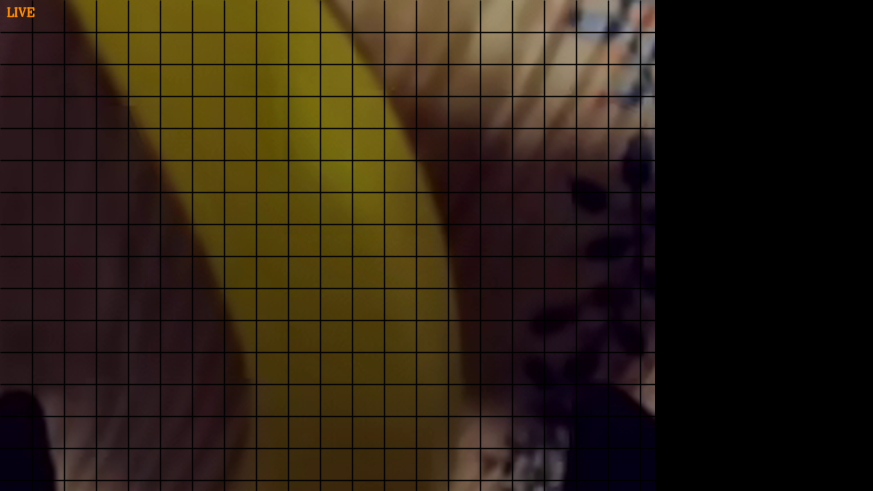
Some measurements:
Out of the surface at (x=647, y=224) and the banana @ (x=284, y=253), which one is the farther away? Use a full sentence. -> Between the surface at (x=647, y=224) and the banana @ (x=284, y=253), the one lying at greater depth is the surface at (x=647, y=224).
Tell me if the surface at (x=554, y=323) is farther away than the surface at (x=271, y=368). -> yes
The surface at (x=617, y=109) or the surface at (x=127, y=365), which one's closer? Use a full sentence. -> Looking at the surface at (x=127, y=365) and the surface at (x=617, y=109), the camera sits closer to the surface at (x=617, y=109).
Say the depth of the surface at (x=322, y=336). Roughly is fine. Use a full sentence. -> From where the picture was taken, the surface at (x=322, y=336) is about 11 centimetres away.
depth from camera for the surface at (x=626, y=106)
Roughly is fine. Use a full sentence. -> The surface at (x=626, y=106) is at a depth of 13 centimetres.
